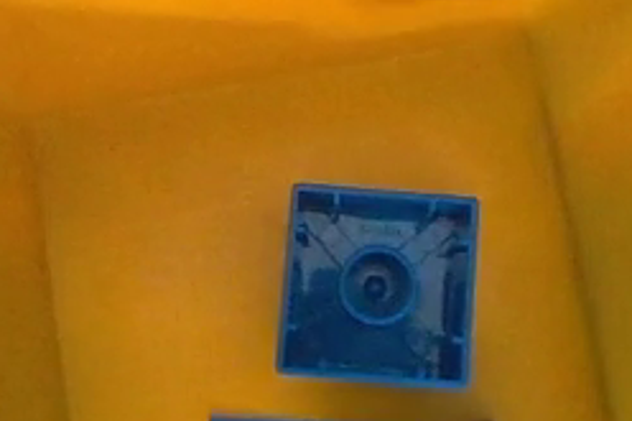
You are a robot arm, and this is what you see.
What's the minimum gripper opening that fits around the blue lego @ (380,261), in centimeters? 3.1 cm.
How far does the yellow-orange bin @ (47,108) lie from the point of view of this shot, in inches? 7.1 in.
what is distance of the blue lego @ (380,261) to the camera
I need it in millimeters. 164 mm.
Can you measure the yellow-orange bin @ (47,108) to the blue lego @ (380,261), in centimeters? 6.6 cm.
